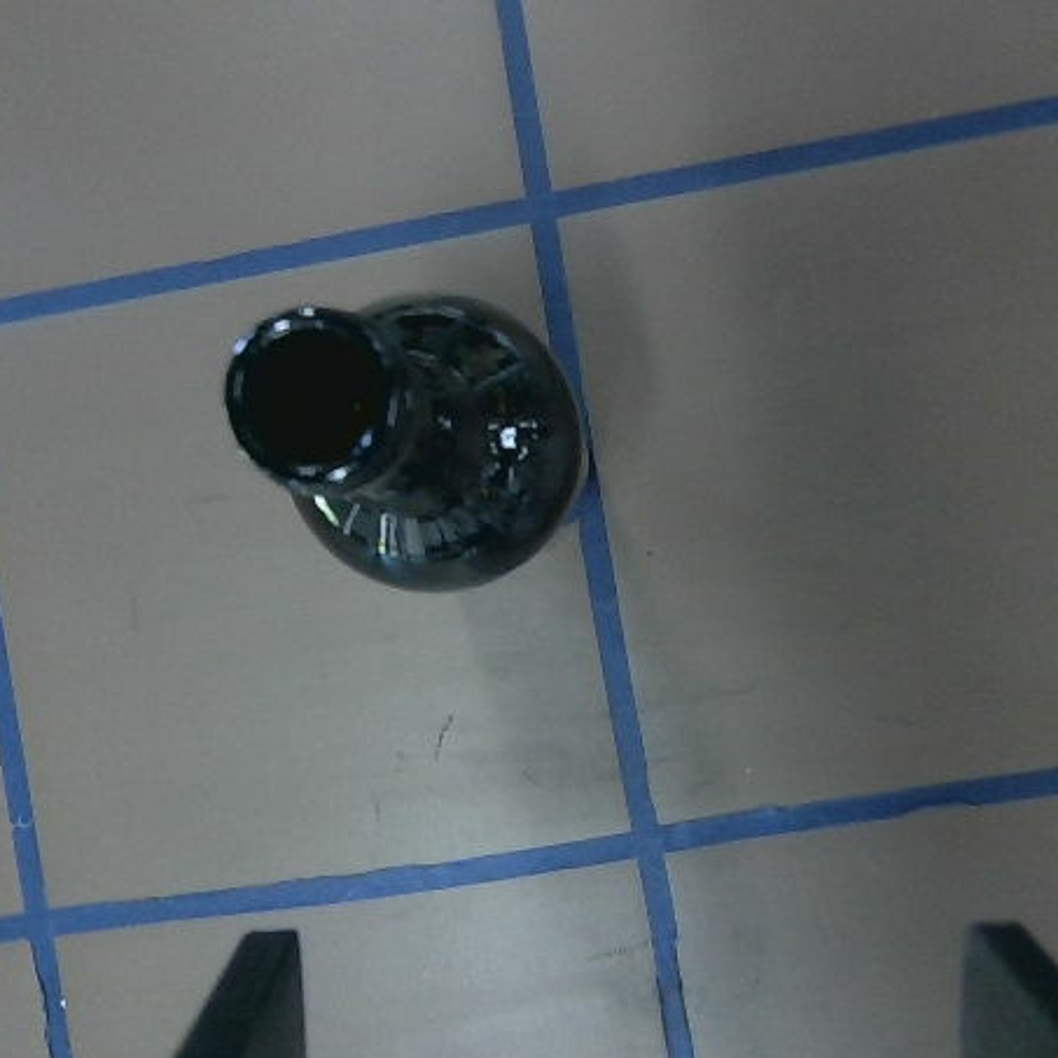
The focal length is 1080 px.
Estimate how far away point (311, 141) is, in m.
0.412
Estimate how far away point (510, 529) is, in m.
0.249
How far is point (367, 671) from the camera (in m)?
0.414
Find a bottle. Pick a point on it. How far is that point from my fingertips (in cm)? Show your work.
Where the fingertips would meet: at (624, 952), depth ≈ 16.0 cm
Bottle: at (412, 419), depth ≈ 16.7 cm
Forward = object depth − fingertip depth = 16.7 − 16.0 = 0.7 cm
Right of the fingertips ≈ -3.2 cm
Down from the fingertips ≈ -8.0 cm
Total distance = √(forward² + right² + down²) = √(0.7² + (-3.2)² + (-8.0)²) = 8.6 cm
